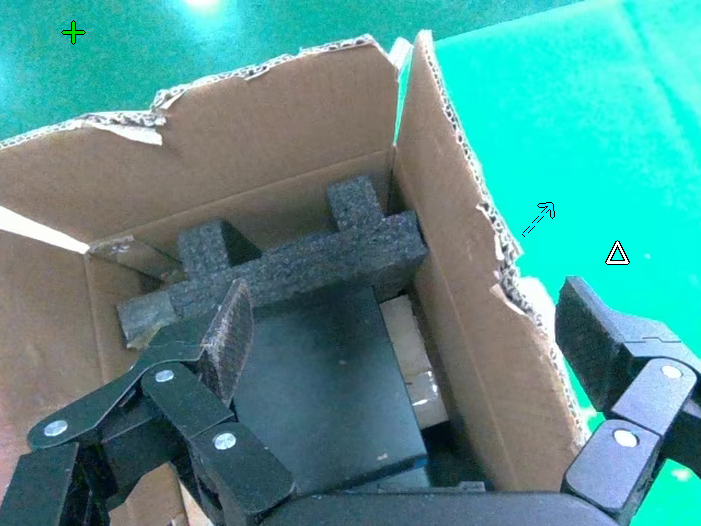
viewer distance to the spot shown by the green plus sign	0.542 metres
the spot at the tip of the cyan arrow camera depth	0.455 metres
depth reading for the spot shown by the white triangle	0.449 metres
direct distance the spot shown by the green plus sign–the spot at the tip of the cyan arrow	0.547 metres
